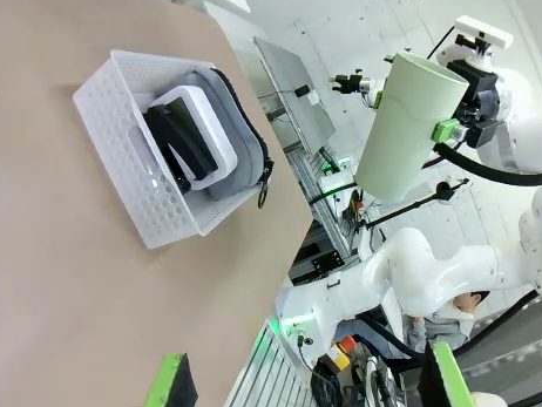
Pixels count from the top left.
Is the surface at x=119, y=243 nearer than 630 millimeters to the camera or not? Answer: yes
In this image, which is closer: the surface at x=434, y=114 or the surface at x=343, y=208? Answer: the surface at x=434, y=114
i need the depth for the surface at x=325, y=316
No need to be exact. Answer: 948 millimeters
Quick sanity check: the surface at x=5, y=246 more than 430 millimeters out from the camera? Answer: no
